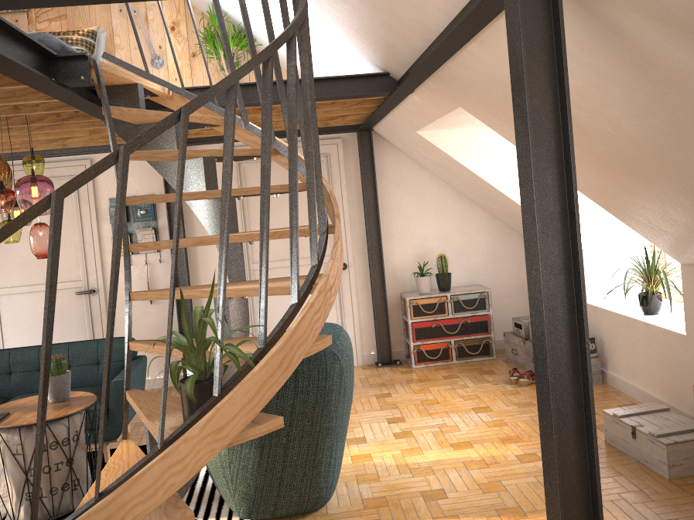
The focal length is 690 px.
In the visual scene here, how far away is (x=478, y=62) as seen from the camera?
130 inches

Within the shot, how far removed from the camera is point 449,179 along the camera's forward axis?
6.66 metres

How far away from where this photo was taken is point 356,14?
3768 millimetres

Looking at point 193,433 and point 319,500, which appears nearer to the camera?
point 193,433

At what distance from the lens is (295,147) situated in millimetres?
2847

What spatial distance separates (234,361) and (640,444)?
2.68m

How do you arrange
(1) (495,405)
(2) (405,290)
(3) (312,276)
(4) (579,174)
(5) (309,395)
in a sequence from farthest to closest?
(2) (405,290), (1) (495,405), (4) (579,174), (5) (309,395), (3) (312,276)

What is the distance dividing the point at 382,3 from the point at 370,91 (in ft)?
3.81

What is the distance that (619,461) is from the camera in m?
4.10

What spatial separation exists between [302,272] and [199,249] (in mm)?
1034

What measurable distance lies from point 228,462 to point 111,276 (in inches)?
67.5

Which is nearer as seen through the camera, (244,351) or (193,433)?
(193,433)

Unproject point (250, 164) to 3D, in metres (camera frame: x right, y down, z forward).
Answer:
(-0.96, -0.94, 6.75)

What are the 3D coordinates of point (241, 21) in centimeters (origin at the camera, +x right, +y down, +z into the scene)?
(-91, -207, 584)

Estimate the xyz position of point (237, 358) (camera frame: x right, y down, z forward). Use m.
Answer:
(-0.40, 0.36, 2.55)

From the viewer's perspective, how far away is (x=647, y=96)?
255cm

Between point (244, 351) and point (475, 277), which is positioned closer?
point (244, 351)

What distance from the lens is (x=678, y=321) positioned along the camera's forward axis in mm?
4853

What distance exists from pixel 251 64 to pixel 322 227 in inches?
34.9

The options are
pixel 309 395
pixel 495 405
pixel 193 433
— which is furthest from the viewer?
pixel 495 405

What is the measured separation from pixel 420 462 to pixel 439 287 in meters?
2.62

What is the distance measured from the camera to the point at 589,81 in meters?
2.74

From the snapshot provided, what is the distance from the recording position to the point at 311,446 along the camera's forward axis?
3.65 m
